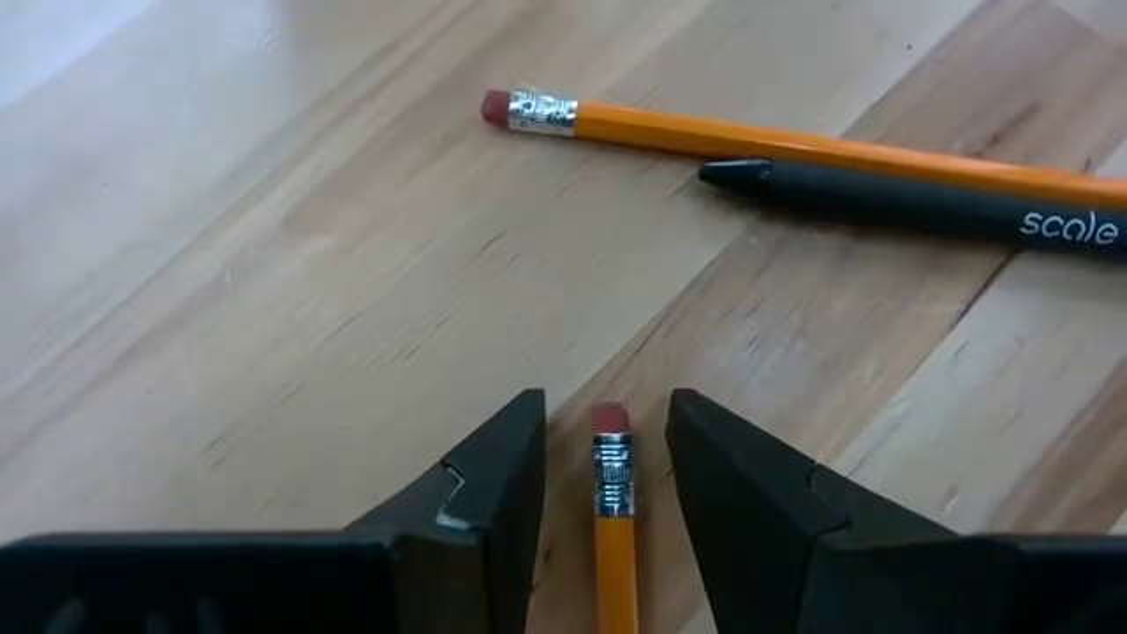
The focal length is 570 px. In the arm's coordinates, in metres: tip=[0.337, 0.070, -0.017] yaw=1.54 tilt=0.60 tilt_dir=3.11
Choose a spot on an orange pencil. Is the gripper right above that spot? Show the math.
Orange pencil: pixel (613, 527)
Where the gripper would land: (620, 421)
Gap right in the picture ≈ -0.001 m
Gap up in the picture ≈ -0.019 m
Picture right, in the arm's axes = (cos(yaw), sin(yaw)) = (cos(1.54), sin(1.54)) = (0.031, 1.000)
Picture up, in the arm's axes = (-sin(yaw), cos(yaw)) = (-1.000, 0.031)
Move = gap right × picture right + gap up × picture up = -0.001 × (0.031, 1.000) + (-0.019) × (-1.000, 0.031) = (0.019, -0.002) m
Goal = tip + move = (0.337, 0.070) + (0.019, -0.002) = (0.356, 0.068) m
Length of the move = √(0.019² + (-0.002)²) = 0.019 m
Lined up (within 0.02 m)? 0.019 < 0.02, so yes
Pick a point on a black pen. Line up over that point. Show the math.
Black pen: pixel (916, 199)
Where the gripper would land: (620, 421)
Gap right in the picture ≈ 0.059 m
Gap up in the picture ≈ 0.042 m
Picture right, in the arm's axes = (cos(yaw), sin(yaw)) = (cos(1.54), sin(1.54)) = (0.031, 1.000)
Picture up, in the arm's axes = (-sin(yaw), cos(yaw)) = (-1.000, 0.031)
Move = gap right × picture right + gap up × picture up = 0.059 × (0.031, 1.000) + 0.042 × (-1.000, 0.031) = (-0.040, 0.060) m
Goal = tip + move = (0.337, 0.070) + (-0.040, 0.060) = (0.297, 0.130) m
Length of the move = √((-0.040)² + 0.060²) = 0.072 m
Already lined up (within 0.02 m)? 0.072 ≥ 0.02, so no
